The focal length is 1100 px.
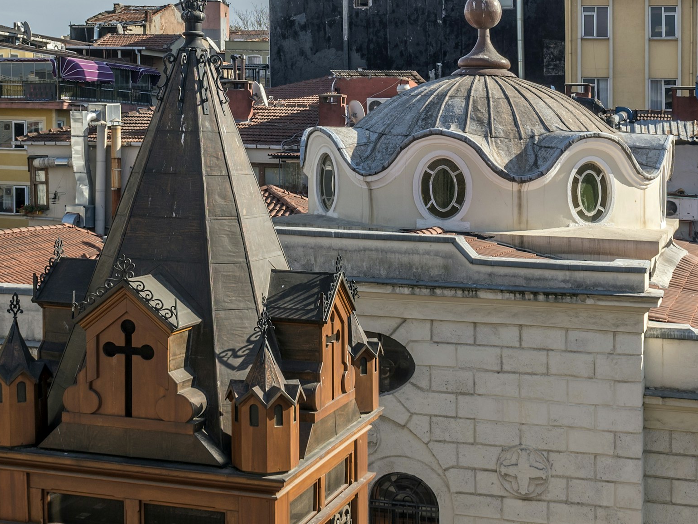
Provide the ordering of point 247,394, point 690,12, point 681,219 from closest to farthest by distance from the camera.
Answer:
1. point 247,394
2. point 681,219
3. point 690,12

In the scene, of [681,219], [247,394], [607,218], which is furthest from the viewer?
[681,219]

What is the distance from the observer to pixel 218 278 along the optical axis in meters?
7.92

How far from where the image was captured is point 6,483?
8.20 m

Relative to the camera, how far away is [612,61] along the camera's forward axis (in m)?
40.9

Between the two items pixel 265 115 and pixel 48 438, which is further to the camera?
pixel 265 115

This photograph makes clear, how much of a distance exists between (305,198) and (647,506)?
15302 mm

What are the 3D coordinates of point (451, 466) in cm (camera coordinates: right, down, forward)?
(128, 249, 1377)

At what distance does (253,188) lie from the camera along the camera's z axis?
8.60 metres

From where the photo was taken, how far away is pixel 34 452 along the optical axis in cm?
799

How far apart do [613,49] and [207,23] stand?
23.4 m

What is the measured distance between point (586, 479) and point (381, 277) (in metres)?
3.43

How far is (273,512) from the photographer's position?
7.54 meters

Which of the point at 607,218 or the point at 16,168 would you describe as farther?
the point at 16,168

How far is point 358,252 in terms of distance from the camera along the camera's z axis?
45.4 feet

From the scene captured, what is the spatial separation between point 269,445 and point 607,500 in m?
6.93

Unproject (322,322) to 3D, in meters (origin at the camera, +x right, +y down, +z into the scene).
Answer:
(-0.18, 0.42, 7.92)

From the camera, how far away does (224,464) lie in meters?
7.60

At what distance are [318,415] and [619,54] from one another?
35579 mm

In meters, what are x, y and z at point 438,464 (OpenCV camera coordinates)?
(1.12, 2.47, 13.81)

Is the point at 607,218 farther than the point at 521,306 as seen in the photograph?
Yes

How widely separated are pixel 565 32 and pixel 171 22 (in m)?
28.6

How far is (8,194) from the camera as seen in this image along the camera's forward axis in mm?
43859
